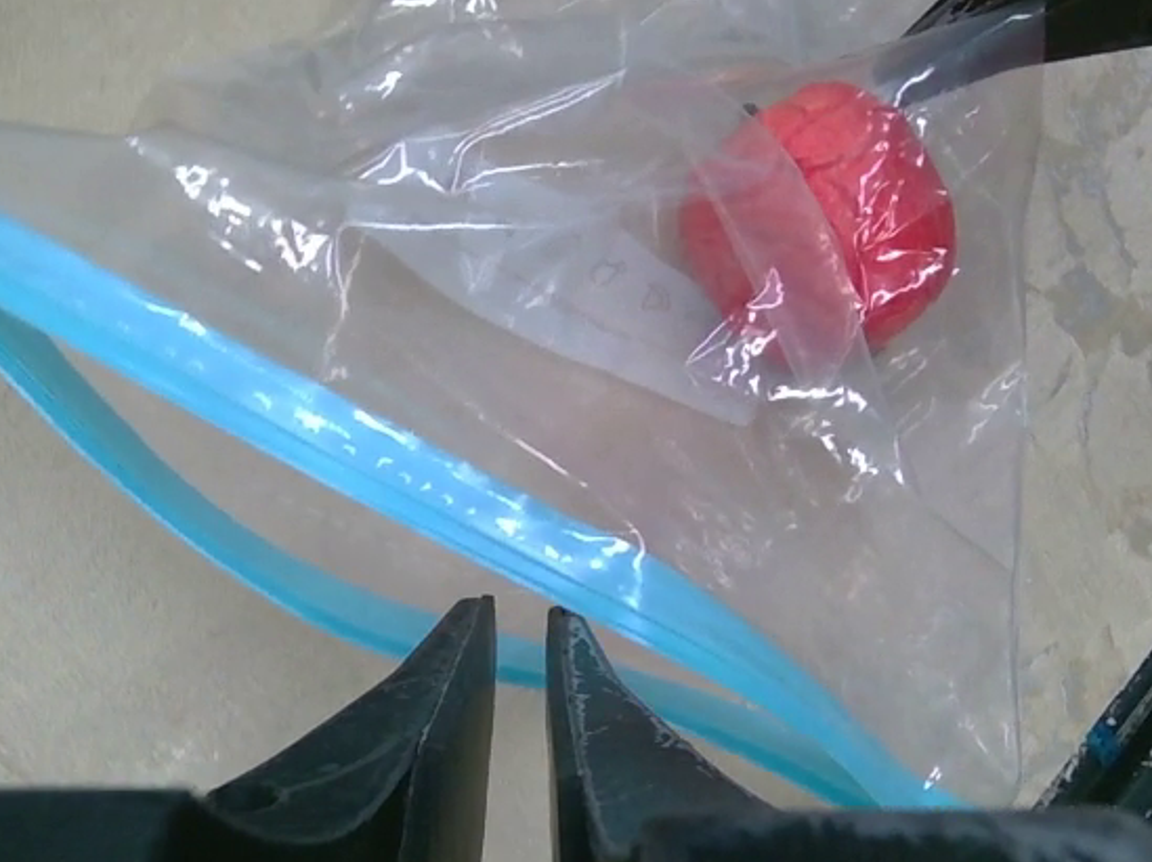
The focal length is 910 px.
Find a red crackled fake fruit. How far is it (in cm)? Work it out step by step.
Position in the image: (846, 139)
Endpoints: (718, 305), (924, 150)
Apparent size = √((924 - 718)² + (305 - 150)²) = 258 px
Real size ≈ 6.1 cm
Distance from the camera = focal length · real size / apparent size = 910 · 6.1 / 258 = 21.5 cm
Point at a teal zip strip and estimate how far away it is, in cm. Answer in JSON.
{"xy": [13, 286], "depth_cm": 14.6}
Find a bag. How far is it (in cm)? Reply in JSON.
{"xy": [506, 307], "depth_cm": 24.4}
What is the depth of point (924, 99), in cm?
22.7
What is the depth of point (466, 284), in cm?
24.3
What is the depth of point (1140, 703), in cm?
26.3
